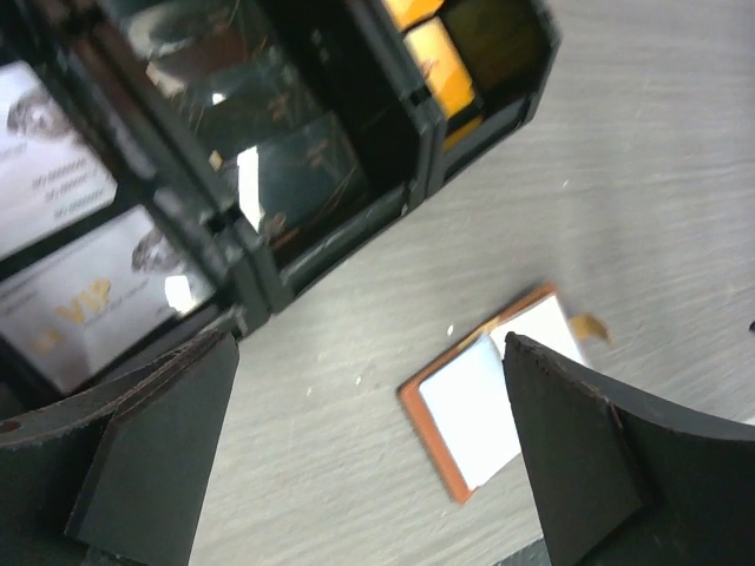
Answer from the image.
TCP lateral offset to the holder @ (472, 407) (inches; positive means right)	+3
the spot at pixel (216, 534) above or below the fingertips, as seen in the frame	below
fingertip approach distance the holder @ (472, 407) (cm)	7
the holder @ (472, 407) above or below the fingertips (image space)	below
